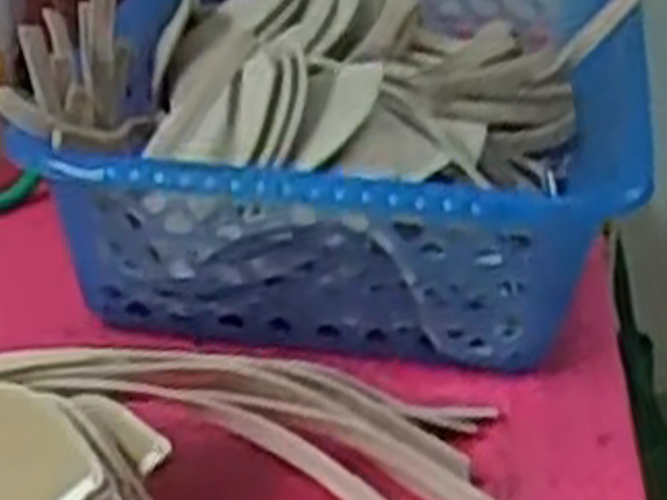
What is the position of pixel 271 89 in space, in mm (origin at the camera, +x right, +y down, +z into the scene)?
(-26, -66, 625)

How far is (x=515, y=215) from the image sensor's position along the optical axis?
0.585 metres

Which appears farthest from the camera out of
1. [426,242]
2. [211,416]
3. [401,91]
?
[401,91]

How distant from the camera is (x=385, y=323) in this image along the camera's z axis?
647 mm

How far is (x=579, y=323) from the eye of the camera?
669mm

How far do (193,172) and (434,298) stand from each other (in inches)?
4.48

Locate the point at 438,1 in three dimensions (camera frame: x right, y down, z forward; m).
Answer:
(0.057, -0.137, 0.853)

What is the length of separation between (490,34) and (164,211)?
26.2cm

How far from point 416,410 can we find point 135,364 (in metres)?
0.129

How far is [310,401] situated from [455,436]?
0.067 m

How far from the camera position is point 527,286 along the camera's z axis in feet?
1.997

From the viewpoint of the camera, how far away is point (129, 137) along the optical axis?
691 mm

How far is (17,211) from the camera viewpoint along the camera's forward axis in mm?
772

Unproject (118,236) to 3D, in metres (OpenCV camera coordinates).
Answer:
(-0.089, -0.006, 0.629)

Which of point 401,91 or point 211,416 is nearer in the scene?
point 211,416

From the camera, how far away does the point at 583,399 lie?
625mm

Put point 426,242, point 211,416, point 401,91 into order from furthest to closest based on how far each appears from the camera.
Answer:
point 401,91 > point 426,242 > point 211,416

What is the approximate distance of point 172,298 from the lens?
0.651 metres

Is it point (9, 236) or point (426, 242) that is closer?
point (426, 242)

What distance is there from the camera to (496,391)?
2.046 ft

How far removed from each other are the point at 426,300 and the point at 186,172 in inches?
4.49

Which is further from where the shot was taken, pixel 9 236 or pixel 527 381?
pixel 9 236

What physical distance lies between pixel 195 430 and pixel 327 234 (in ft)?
0.385
